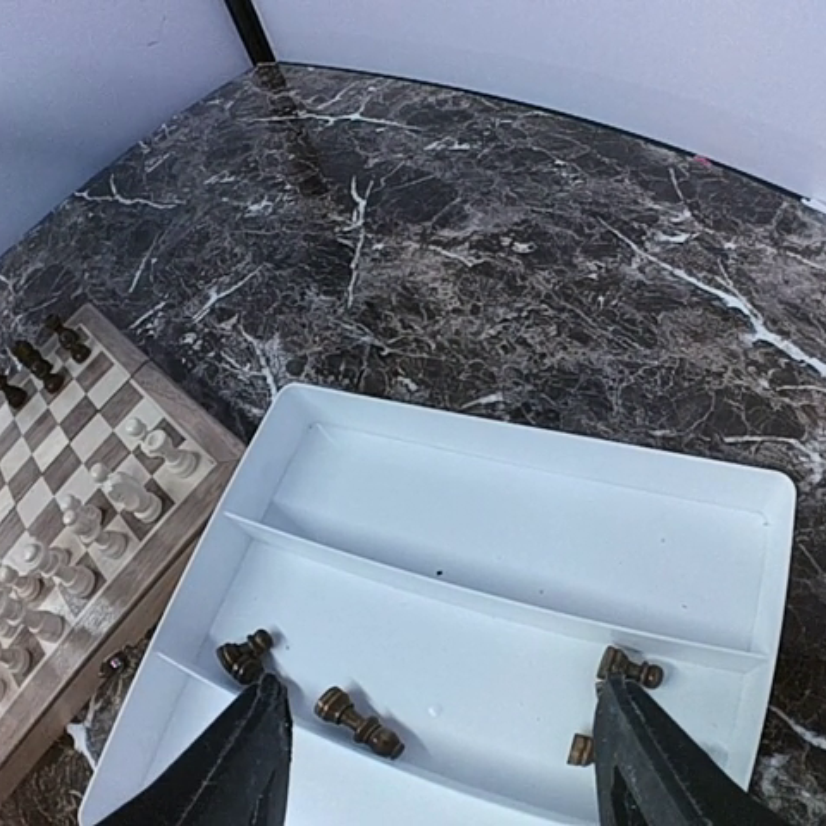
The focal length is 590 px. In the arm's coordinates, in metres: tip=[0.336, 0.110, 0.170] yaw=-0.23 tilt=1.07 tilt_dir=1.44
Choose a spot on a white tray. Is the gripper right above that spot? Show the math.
White tray: pixel (508, 518)
Going straight down, the gripper lands at: (514, 750)
Error right in the image ≈ 0.002 m
Error up in the image ≈ 0.110 m
Image right, in the arm's axes = (cos(yaw), sin(yaw)) = (cos(-0.23), sin(-0.23)) = (0.974, -0.228)
Image up, in the arm's axes = (-sin(yaw), cos(yaw)) = (0.228, 0.974)
Move = error right * image right + error up * image up = 0.002 * (0.974, -0.228) + 0.110 * (0.228, 0.974) = (0.027, 0.107) m
New position = tip + move = (0.336, 0.110) + (0.027, 0.107) = (0.363, 0.217) m
Distance to move = sqrt(0.027^2 + 0.107^2) = 0.110 m
Lined up (within 0.02 m)? 0.110 >= 0.02, so no
